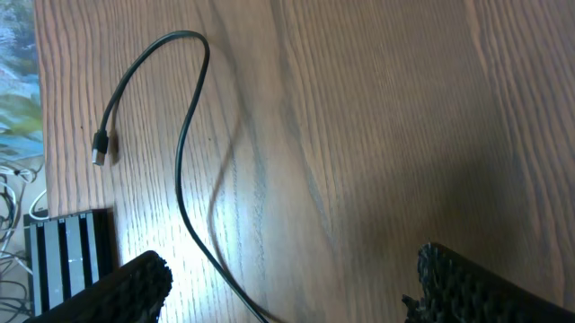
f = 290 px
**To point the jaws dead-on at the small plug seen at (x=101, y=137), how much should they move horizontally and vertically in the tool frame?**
18.0 cm left; 2.9 cm down.

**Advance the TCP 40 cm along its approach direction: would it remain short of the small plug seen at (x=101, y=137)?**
No.

